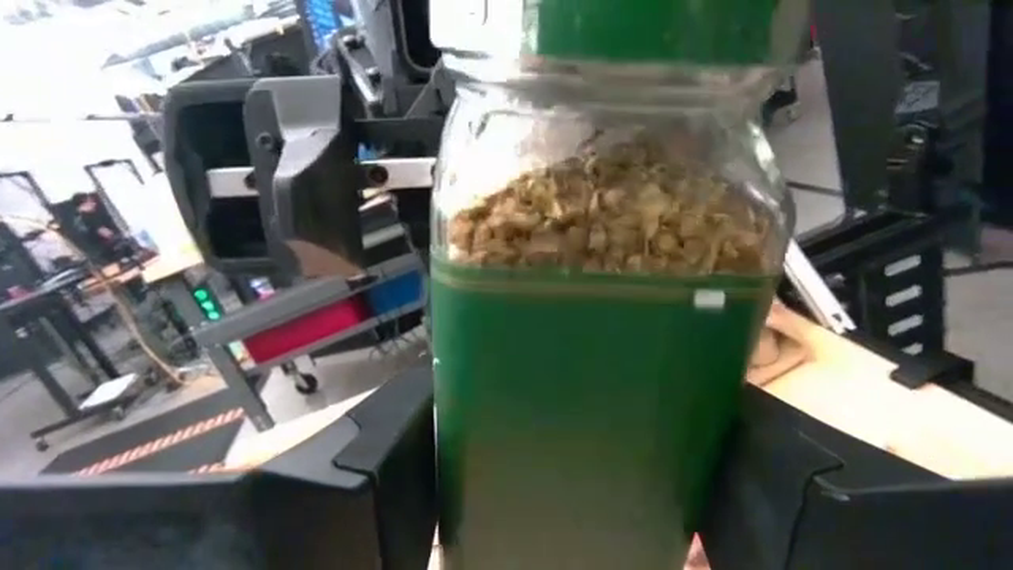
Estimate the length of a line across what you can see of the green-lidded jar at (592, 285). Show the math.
Real size ~ 4.2 cm
Opposite edges: (431, 285), (773, 285)
Apparent size = 773 - 431 = 342 px
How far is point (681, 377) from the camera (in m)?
0.066
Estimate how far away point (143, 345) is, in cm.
402.9
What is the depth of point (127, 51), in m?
4.119
